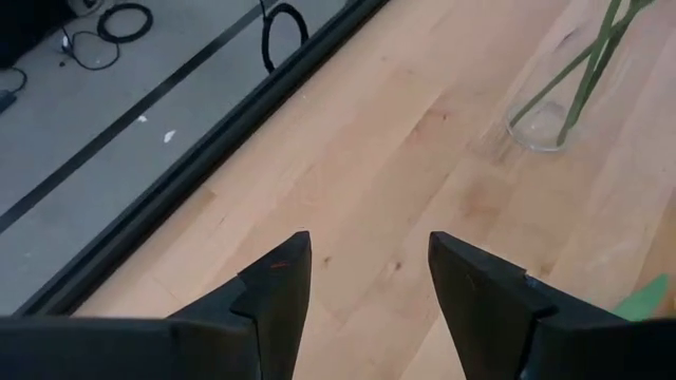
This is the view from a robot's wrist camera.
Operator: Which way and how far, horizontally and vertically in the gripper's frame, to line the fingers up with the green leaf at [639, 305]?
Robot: right: 17 centimeters, then down: 8 centimeters
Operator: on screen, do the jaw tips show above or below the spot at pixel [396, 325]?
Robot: above
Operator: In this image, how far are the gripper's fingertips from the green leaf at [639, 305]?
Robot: ~20 centimeters
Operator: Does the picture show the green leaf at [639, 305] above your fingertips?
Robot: no
